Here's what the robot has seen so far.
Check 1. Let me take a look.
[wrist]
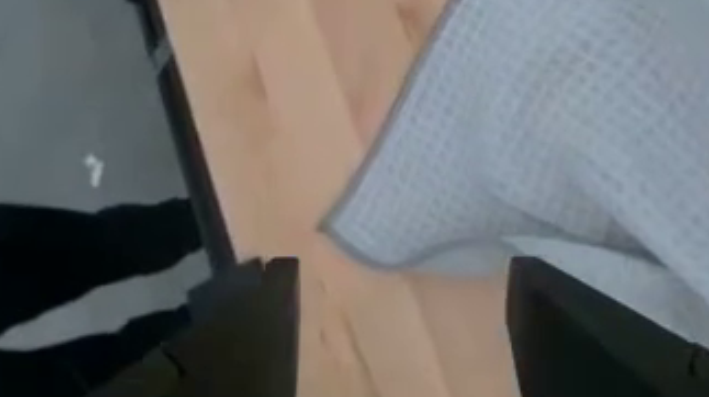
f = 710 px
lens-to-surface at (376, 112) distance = 367 millimeters
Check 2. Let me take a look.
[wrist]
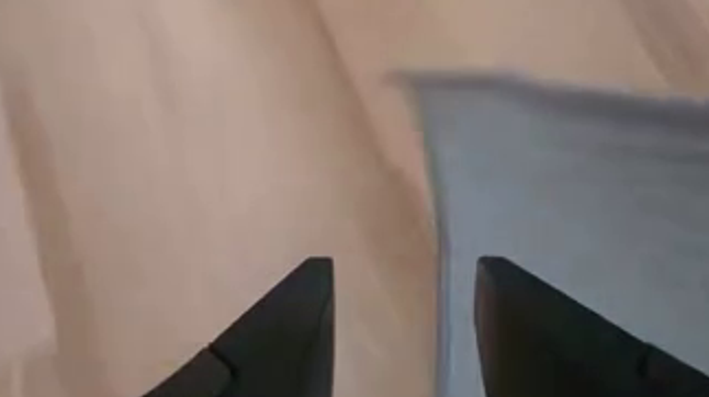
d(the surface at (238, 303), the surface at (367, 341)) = 49 millimeters
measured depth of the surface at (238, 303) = 262 millimeters
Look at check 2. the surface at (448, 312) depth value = 255 millimeters
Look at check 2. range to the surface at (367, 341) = 254 millimeters
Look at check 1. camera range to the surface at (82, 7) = 1745 millimeters
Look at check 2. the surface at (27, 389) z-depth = 257 millimeters
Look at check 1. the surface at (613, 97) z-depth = 296 millimeters
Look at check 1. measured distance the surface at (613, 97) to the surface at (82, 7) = 1704 millimeters
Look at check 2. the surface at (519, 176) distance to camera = 273 millimeters
